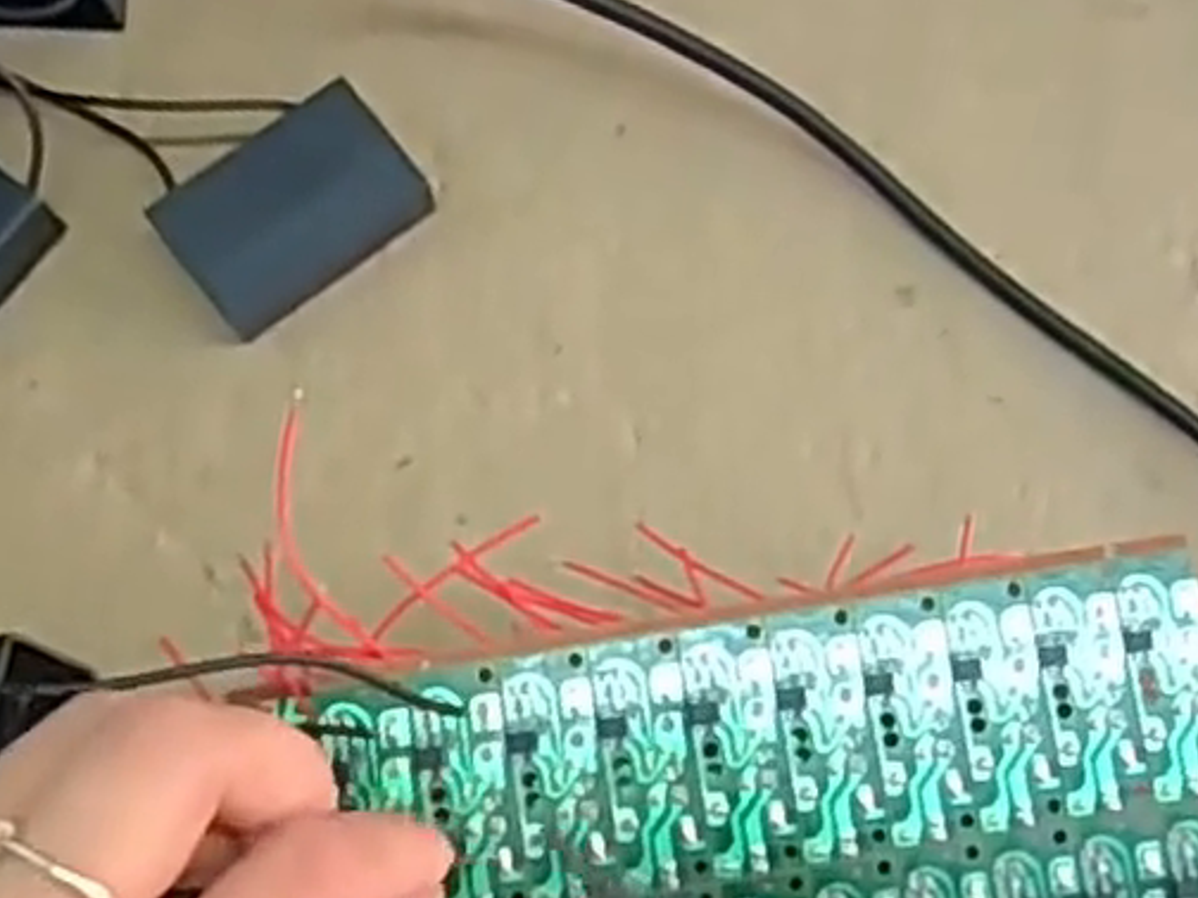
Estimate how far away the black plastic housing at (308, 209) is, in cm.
32.1
